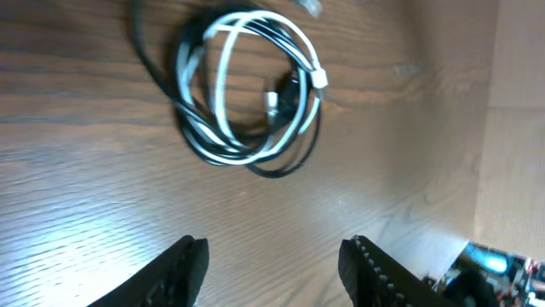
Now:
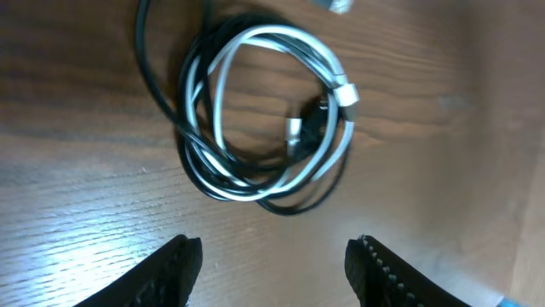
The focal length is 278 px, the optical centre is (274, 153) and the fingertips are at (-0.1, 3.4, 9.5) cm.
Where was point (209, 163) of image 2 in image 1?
[204, 136]
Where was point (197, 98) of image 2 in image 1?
[191, 81]
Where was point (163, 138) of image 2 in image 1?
[163, 118]
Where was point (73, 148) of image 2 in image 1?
[88, 131]
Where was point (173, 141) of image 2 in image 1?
[172, 120]
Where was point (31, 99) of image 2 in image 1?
[48, 91]
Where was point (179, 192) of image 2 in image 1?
[181, 164]
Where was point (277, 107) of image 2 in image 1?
[255, 84]
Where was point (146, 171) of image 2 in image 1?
[152, 147]
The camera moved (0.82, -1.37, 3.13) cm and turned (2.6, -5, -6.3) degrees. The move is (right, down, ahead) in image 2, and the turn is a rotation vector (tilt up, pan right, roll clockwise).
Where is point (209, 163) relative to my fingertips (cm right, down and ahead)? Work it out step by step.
Match in image 1: (204, 136)
Lens distortion: small
Without the rotation = (204, 136) rotated by (-2.6, 5, 6.3) degrees = (231, 143)
Parallax in x = 231 - 209 = 22 px
Pixels from centre = 231 - 274 = -43 px
Depth = (focal length * move right - pixels from centre * move ahead) / parallax = (278 * 0.82 - (-43) * 3.13) / 22 = (227.96 - (-134.59)) / 22 = 362.55 / 22 = 16.5 cm
Right of the camera = (x - centre x) * depth / focal length = (209 - 274) * 16.5 / 278 = -3.9 cm
Down from the camera = (y - centre y) * depth / focal length = (163 - 153) * 16.5 / 278 = 0.6 cm
From the fingertips = (right, down, depth) - fingertips = (-3.9, 0.6, 16.5) - (-0.1, 3.4, 9.5) = (-3.8, -2.8, 7.0) cm
Between the fingers? no
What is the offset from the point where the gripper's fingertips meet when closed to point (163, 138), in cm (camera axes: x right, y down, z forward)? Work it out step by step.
Match in image 1: (163, 118)
Lens distortion: small
Without the rotation = (163, 118) rotated by (-2.6, 5, 6.3) degrees = (194, 121)
Parallax in x = 194 - 163 = 31 px
Pixels from centre = 194 - 274 = -80 px
Depth = (focal length * move right - pixels from centre * move ahead) / parallax = (278 * 0.82 - (-80) * 3.13) / 31 = (227.96 - (-250.4)) / 31 = 478.36 / 31 = 15.4 cm
Right of the camera = (x - centre x) * depth / focal length = (163 - 274) * 15.4 / 278 = -6.1 cm
Down from the camera = (y - centre y) * depth / focal length = (138 - 153) * 15.4 / 278 = -0.8 cm
From the fingertips = (right, down, depth) - fingertips = (-6.1, -0.8, 15.4) - (-0.1, 3.4, 9.5) = (-6.0, -4.2, 5.9) cm
Between the fingers? no
